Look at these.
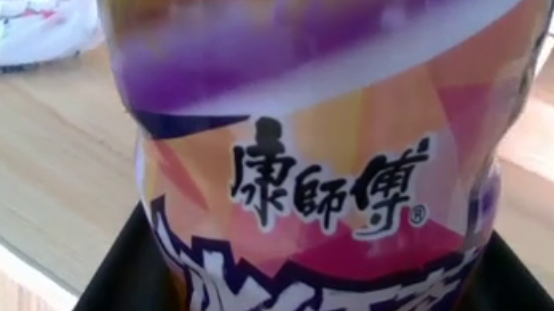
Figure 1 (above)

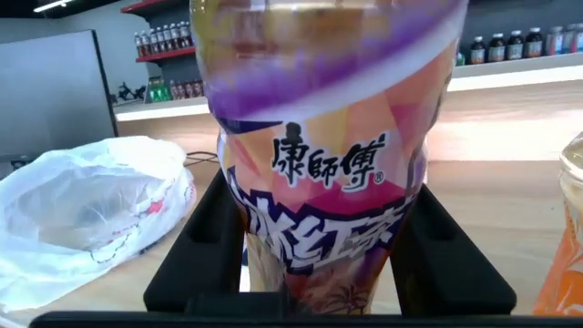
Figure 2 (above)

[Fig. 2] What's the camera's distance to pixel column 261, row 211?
78 millimeters
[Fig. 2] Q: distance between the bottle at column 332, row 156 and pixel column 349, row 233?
24 millimeters
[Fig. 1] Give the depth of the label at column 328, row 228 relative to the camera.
68 millimeters
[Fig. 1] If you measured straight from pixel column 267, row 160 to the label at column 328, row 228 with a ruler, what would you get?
13 millimeters
